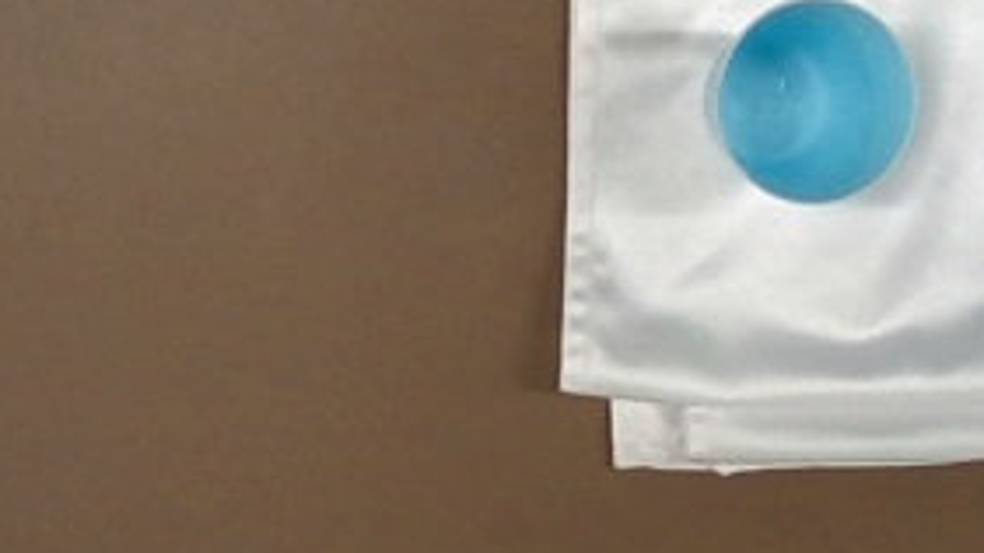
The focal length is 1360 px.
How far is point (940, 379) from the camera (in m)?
0.591
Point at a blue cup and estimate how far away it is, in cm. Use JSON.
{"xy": [817, 82], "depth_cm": 49.5}
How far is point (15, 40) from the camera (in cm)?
58.0
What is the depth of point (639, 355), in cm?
58.5
